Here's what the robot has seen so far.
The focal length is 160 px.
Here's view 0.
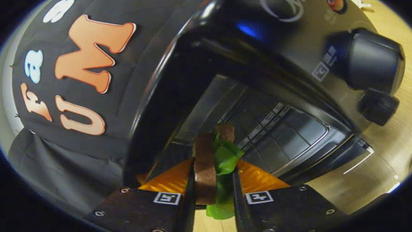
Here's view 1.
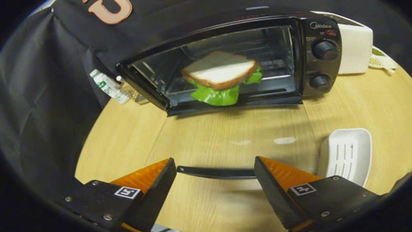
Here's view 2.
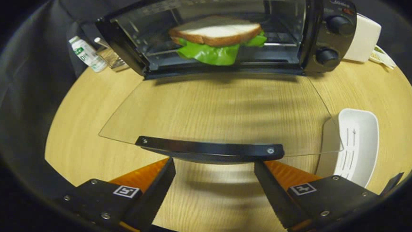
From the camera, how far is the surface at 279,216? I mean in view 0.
Roughly 2.0 in.

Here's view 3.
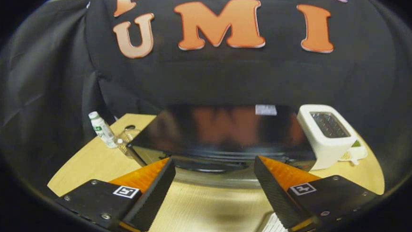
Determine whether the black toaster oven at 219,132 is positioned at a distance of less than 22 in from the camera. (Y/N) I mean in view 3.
Y.

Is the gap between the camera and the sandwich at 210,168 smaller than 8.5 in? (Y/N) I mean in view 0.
Y.

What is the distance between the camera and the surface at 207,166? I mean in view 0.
Roughly 4.3 in.

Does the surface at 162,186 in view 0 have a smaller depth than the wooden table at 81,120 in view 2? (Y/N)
Y.

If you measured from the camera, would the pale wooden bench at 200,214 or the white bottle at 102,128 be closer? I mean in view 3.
The pale wooden bench.

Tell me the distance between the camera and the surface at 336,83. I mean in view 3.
Roughly 19.9 in.

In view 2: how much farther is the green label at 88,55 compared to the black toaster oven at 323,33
Roughly 12.6 in.

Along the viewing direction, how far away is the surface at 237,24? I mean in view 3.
Roughly 19.5 in.

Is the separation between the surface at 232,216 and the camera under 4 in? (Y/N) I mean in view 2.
N.

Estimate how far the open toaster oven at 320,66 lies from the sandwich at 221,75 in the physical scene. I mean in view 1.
Roughly 6.1 in.

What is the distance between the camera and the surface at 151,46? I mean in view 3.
Roughly 26.0 in.

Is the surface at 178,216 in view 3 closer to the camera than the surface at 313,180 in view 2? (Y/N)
N.

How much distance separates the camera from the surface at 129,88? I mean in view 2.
Roughly 14.6 in.

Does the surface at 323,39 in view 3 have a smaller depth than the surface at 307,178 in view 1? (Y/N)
N.

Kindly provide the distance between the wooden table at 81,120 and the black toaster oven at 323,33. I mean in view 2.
Roughly 24.4 in.

